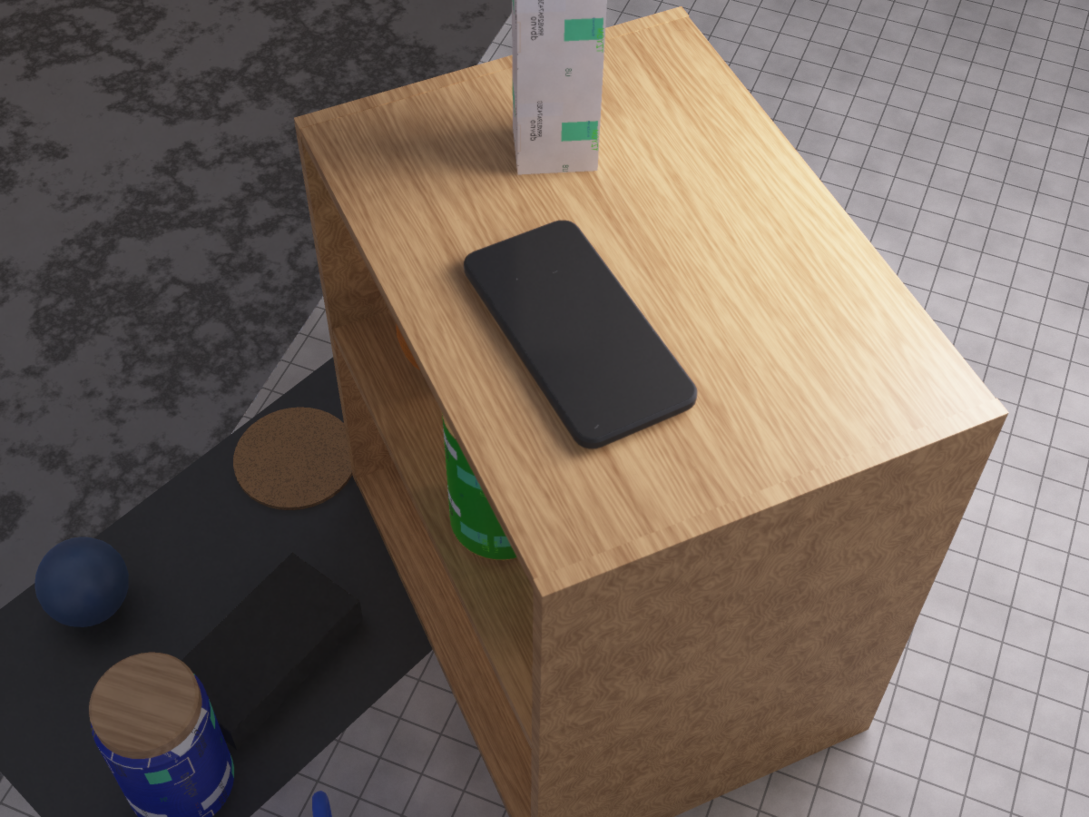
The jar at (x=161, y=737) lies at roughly 90.9 cm from the camera.
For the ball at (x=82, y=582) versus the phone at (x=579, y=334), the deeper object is the ball.
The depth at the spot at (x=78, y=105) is 276.6 cm.
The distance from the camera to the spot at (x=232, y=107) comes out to 276.8 cm.
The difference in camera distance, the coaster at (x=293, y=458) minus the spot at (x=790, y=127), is -25.2 cm.
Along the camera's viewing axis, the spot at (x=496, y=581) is 90.5 cm out.
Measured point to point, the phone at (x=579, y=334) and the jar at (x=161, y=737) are 38.0 cm apart.
